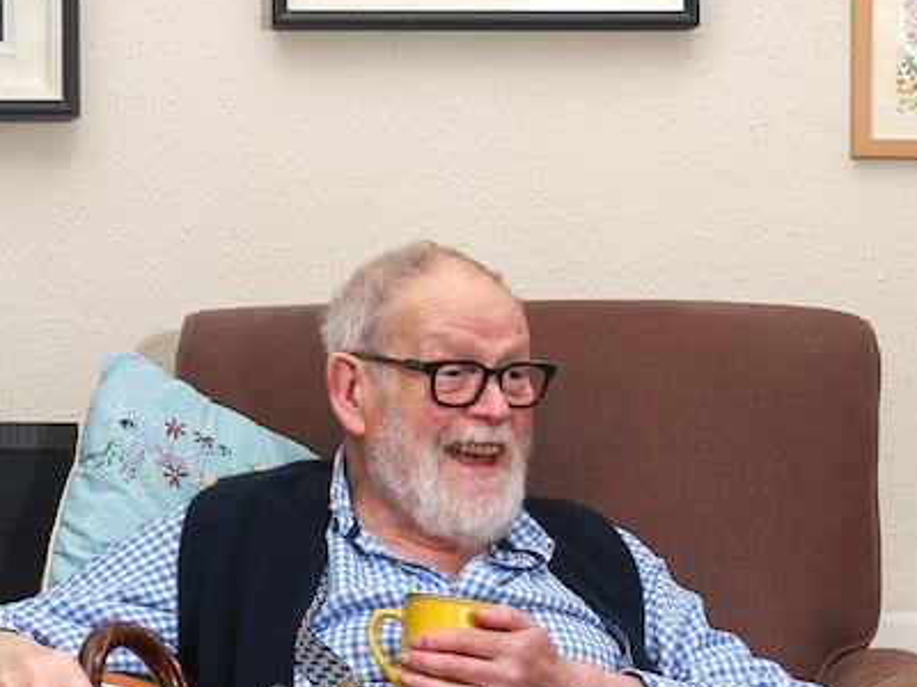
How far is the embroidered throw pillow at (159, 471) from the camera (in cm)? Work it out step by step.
Opposite edges: (43, 586), (308, 450)
Real size ≈ 30.7 cm
Apparent size = √((308 − 43)² + (586 − 450)²) = 298 px
Focal length ≈ 2250 px
Distance from the camera = focal length × real size / apparent size = 2250 × 30.7 / 298 = 231.8 cm
